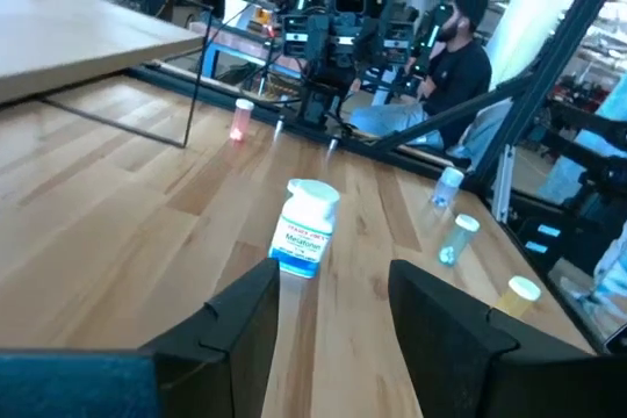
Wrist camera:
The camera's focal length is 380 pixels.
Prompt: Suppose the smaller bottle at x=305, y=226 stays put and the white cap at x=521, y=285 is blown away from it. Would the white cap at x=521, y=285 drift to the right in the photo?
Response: Yes

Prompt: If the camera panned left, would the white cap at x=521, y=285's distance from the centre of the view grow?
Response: Yes

